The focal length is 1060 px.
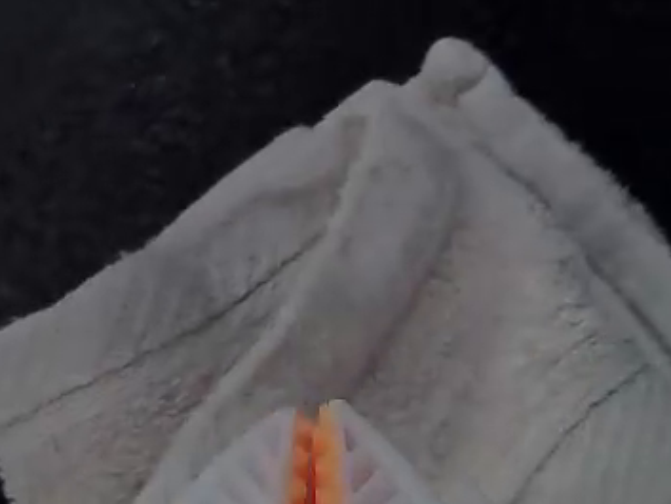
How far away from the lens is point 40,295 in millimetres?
273

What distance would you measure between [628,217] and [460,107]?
3.5 centimetres

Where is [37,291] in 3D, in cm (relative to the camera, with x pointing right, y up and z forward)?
(-8.0, -1.1, 27.5)

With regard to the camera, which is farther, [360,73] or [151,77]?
[151,77]

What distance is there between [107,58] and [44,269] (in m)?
0.068

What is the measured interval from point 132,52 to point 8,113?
5.6 centimetres

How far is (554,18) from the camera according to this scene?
21.3 centimetres

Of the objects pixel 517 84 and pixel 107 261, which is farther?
pixel 107 261

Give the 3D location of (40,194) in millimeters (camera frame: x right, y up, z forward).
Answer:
(-84, 16, 293)

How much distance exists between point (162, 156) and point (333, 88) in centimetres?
5.3

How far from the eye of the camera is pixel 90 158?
0.286 metres

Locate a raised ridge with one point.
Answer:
[403,193]

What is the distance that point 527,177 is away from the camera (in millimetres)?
171

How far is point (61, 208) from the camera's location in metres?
0.284

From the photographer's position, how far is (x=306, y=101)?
0.245 metres

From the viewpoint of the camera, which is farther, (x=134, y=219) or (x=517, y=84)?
(x=134, y=219)

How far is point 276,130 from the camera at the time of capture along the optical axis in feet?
0.810

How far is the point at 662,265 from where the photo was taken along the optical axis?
0.163 metres
